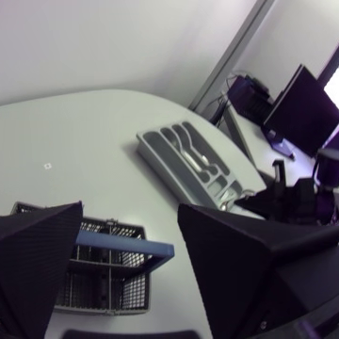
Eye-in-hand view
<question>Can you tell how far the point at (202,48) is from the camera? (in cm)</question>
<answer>Its depth is about 106.5cm.</answer>
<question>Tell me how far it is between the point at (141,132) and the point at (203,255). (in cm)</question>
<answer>About 56.1cm apart.</answer>
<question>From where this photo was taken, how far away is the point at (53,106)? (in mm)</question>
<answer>Its depth is about 577mm.</answer>
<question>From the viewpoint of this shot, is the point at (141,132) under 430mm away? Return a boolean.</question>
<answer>False</answer>
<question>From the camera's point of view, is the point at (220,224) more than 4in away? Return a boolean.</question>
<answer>False</answer>
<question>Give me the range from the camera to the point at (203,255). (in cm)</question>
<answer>The camera is 8.4cm from the point at (203,255).</answer>
